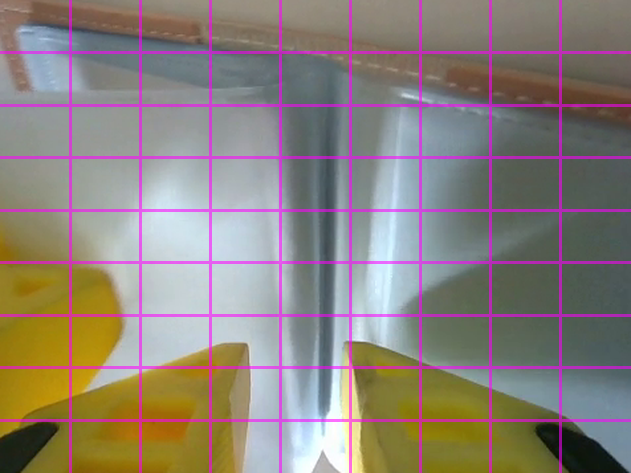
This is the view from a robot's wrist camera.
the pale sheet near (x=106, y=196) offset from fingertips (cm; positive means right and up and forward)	[-3, +3, +1]
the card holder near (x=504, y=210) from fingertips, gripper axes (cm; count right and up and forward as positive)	[+3, +4, -1]
